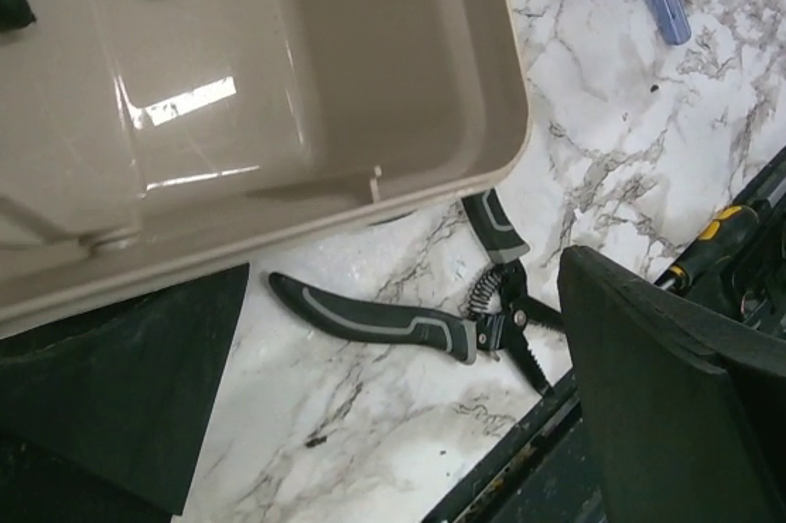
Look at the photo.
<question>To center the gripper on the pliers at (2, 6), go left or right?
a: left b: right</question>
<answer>a</answer>
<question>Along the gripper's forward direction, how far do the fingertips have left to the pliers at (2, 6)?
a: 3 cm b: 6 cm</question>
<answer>b</answer>
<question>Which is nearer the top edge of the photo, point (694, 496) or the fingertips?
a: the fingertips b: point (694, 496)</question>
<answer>a</answer>
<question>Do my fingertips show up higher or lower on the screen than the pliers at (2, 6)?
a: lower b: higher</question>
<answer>a</answer>
